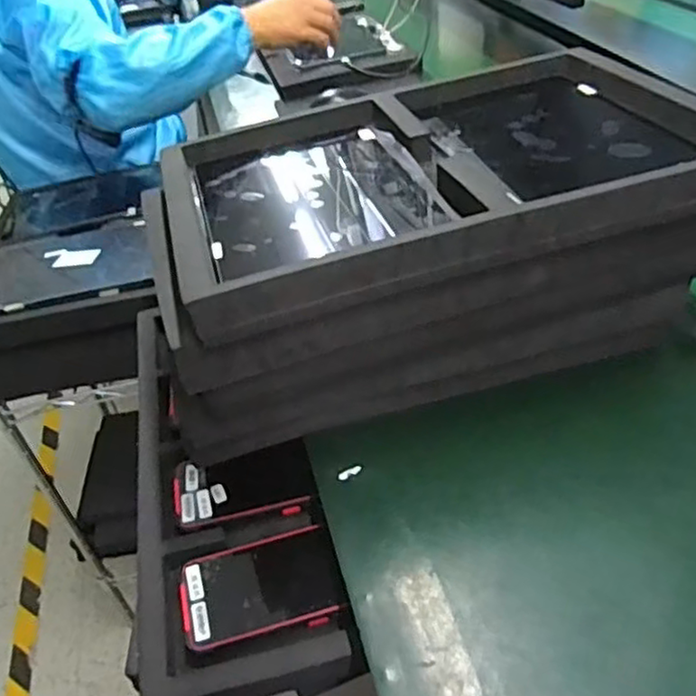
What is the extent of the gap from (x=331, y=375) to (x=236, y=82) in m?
1.024

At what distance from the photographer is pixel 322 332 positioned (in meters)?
0.458

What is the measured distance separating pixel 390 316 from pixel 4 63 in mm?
974

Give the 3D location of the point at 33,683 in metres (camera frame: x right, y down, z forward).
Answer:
(-0.574, 0.616, 1.175)

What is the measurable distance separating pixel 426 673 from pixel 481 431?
21.2 cm

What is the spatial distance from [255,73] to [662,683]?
1.314 meters

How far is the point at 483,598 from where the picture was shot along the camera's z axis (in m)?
0.428

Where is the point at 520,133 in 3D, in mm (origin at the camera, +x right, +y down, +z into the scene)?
(149, -183, 591)

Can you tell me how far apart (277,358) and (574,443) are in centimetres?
24.6

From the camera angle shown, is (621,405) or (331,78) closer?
(621,405)

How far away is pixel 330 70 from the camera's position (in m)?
1.272

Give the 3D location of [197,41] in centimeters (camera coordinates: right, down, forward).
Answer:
(-21.9, -44.2, 102.0)

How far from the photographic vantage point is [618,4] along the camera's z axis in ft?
6.968

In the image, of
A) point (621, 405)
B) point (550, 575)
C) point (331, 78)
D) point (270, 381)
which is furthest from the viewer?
point (331, 78)

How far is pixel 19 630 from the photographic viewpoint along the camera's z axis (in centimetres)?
126.5

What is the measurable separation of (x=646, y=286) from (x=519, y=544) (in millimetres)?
243

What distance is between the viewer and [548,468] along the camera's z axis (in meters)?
0.508

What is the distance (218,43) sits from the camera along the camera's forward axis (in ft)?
3.380

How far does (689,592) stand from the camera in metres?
0.409

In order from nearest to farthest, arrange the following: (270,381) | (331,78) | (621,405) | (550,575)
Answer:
(550,575) < (270,381) < (621,405) < (331,78)

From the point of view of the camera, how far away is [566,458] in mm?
512

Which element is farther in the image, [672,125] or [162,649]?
[672,125]
